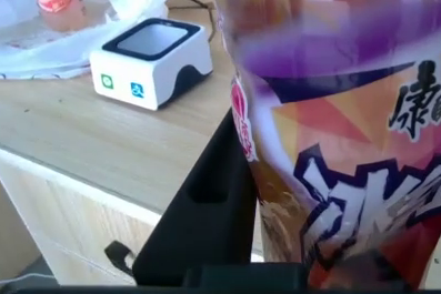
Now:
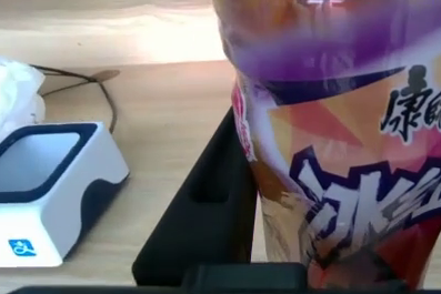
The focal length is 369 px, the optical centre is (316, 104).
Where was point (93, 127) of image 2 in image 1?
[198, 28]
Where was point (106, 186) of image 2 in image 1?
[194, 74]
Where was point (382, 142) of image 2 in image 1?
moved
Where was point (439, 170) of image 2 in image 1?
on the gripper
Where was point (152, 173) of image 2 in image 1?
[228, 77]
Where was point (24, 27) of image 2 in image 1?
out of view
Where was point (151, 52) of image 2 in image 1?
out of view
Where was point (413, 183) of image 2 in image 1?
on the gripper
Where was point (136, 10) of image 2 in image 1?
out of view
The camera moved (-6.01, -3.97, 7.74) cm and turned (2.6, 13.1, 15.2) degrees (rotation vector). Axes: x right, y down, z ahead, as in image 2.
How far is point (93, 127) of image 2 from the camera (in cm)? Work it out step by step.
Same point in image 1: (198, 28)
Lens distortion: small
Without the rotation = (198, 28) rotated by (-2.6, -13.1, -15.2) degrees = (82, 87)
Disparity in y = 87 − 127 = -40 px
Pixels from centre = 87 − 104 = -17 px
Depth = (focal length × move down − pixels from centre × move ahead) / disparity = (369 × (-3.97) − (-17) × 7.74) / (-40) = (-1464.93 − (-131.58)) / (-40) = -1333.35 / (-40) = 33.3 cm
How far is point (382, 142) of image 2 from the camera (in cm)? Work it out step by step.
Same point in image 1: it moved, so can't triangulate
Estimated depth ≈ 7.0 cm
